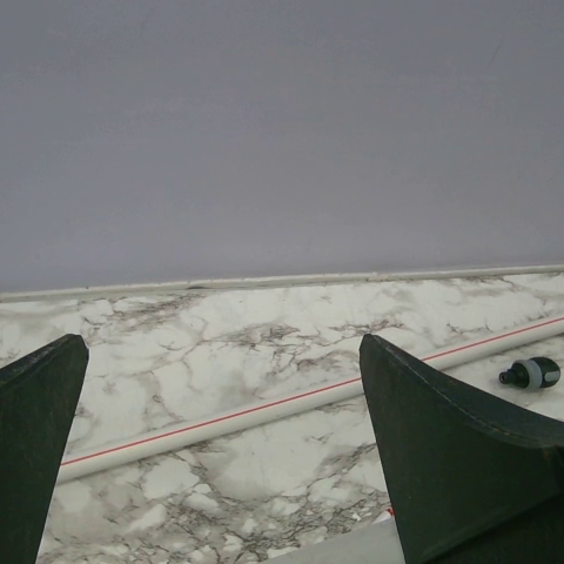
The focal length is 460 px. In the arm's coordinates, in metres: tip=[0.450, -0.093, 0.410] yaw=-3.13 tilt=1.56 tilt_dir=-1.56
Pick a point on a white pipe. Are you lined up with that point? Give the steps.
White pipe: at (173, 437)
Going straight down, the gripper lands at: (220, 556)
Offset right in the picture ≈ -0.056 m
Offset up in the picture ≈ 0.114 m
Picture right, in the arm's axes = (cos(yaw), sin(yaw)) = (cos(-3.13), sin(-3.13)) = (-1.000, -0.012)
Picture up, in the arm's axes = (-sin(yaw), cos(yaw)) = (0.012, -1.000)
Move = offset right · picture right + offset up · picture up = -0.056 · (-1.000, -0.012) + 0.114 · (0.012, -1.000) = (0.057, -0.113) m
Target = tip + move = (0.450, -0.093) + (0.057, -0.113) = (0.507, -0.206) m
Length of the move = √(0.057² + (-0.113)²) = 0.127 m
Lined up (within 0.02 m)? 0.127 ≥ 0.02, so no
